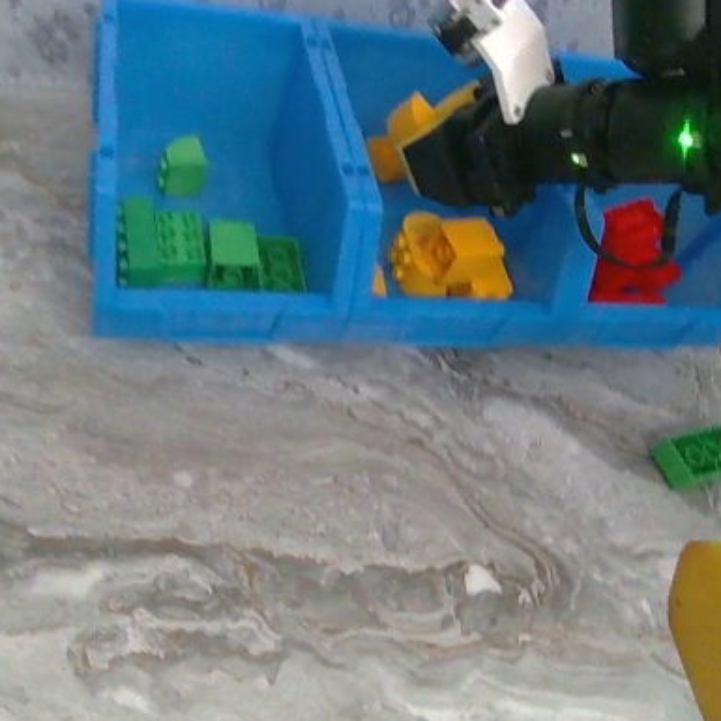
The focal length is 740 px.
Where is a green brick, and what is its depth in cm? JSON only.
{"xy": [705, 454], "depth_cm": 48.9}
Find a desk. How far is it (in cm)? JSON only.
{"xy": [57, 482], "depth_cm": 40.2}
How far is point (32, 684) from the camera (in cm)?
33.9
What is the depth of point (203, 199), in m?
0.559
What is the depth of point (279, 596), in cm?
39.0
